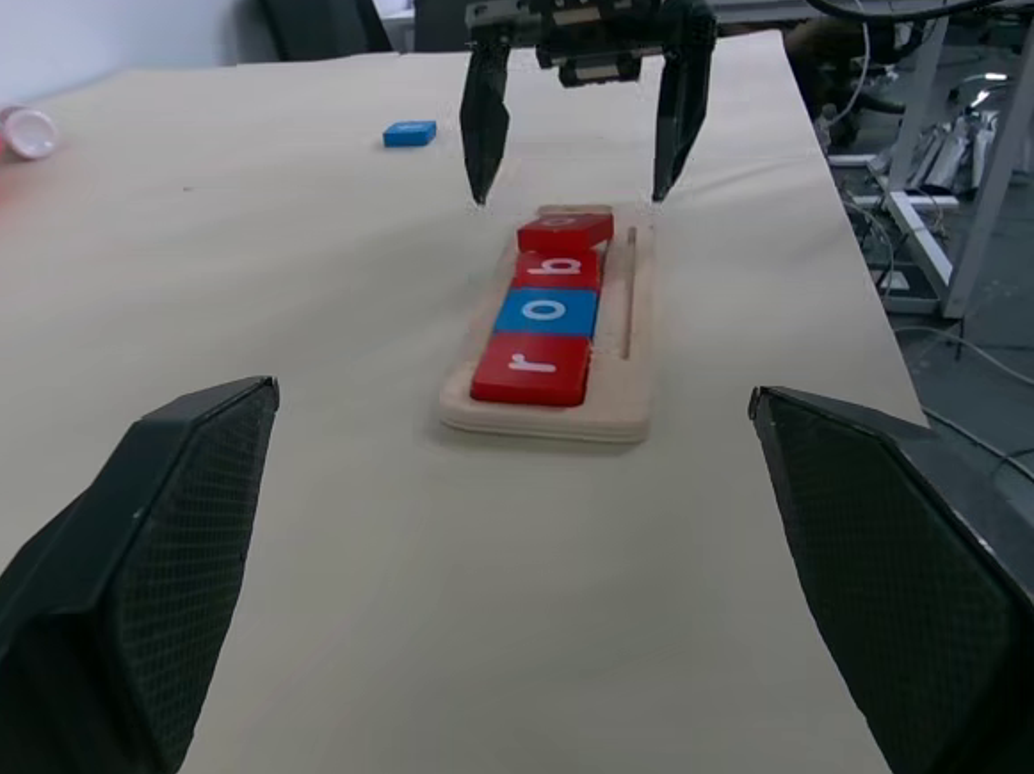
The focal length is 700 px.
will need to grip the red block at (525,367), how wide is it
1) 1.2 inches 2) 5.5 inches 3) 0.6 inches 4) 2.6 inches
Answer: 1)
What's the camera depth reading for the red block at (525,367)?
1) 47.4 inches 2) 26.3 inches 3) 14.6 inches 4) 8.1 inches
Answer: 4)
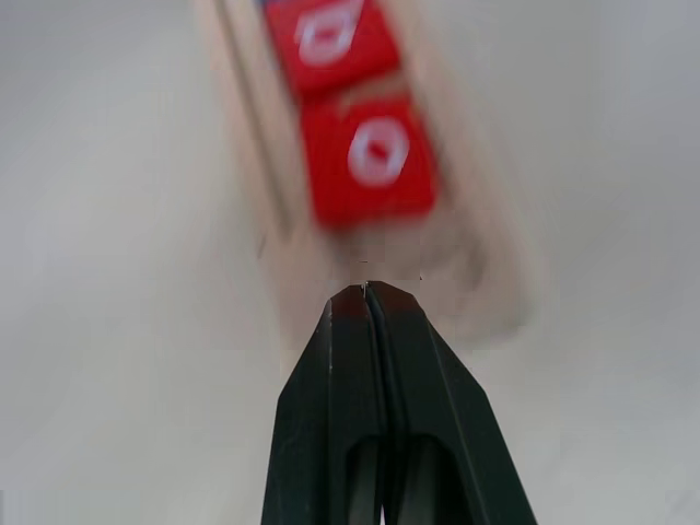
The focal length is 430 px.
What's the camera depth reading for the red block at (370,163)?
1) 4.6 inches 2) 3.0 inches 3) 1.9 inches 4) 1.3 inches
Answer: 1)
